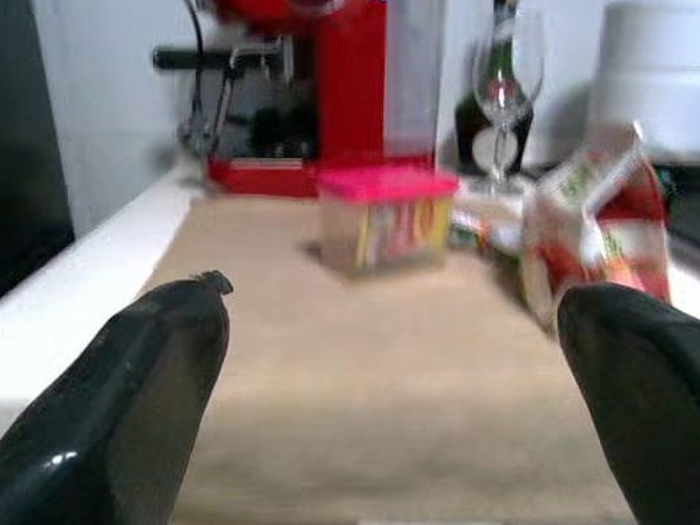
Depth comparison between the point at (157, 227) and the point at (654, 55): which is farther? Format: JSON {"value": "point at (654, 55)"}
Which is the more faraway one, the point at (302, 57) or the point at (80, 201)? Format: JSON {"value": "point at (80, 201)"}
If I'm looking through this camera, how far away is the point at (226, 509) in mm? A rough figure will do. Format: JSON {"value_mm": 265}
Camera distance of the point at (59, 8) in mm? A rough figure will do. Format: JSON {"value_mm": 681}
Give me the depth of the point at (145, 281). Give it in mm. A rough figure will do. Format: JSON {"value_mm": 365}
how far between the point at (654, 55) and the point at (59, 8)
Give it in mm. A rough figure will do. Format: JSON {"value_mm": 714}
